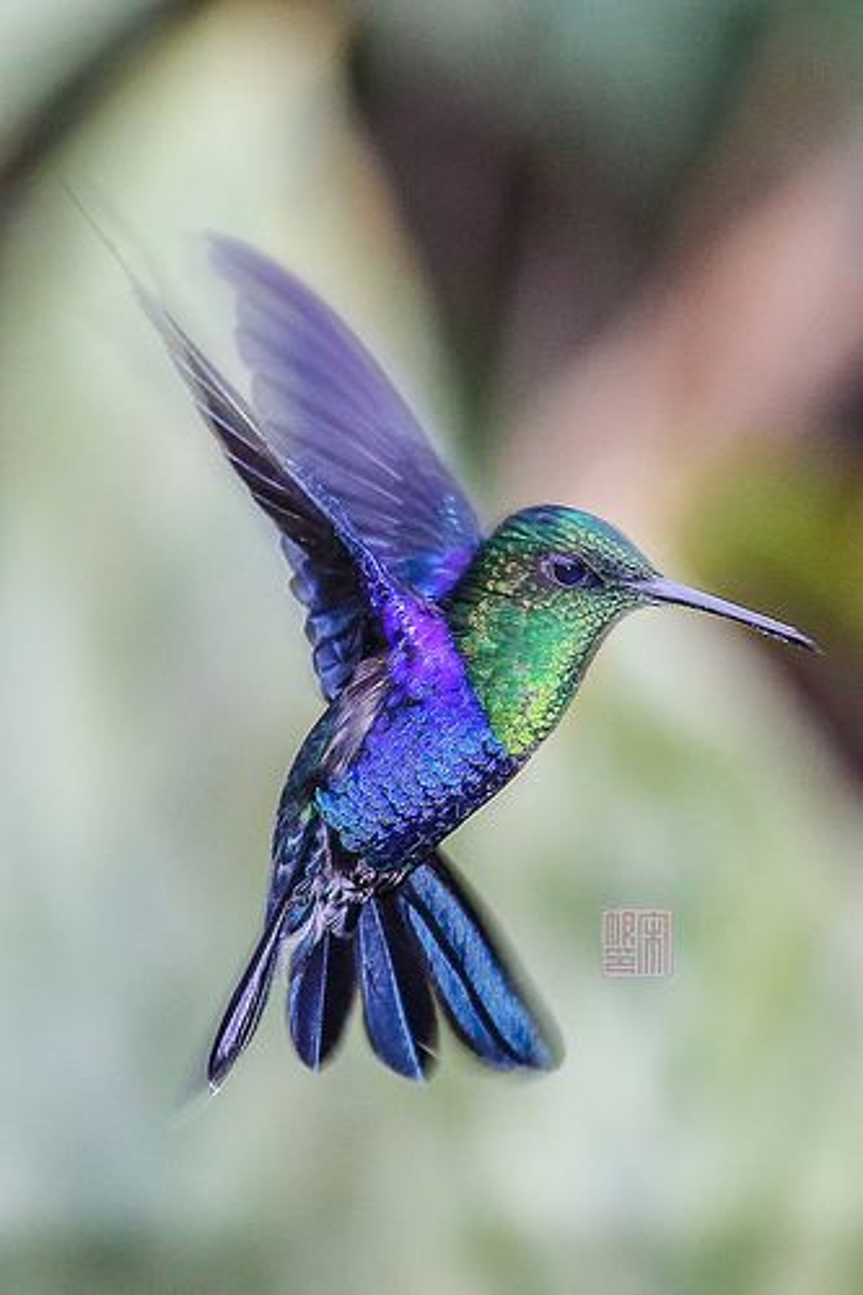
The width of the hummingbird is 5.4 centimetres.
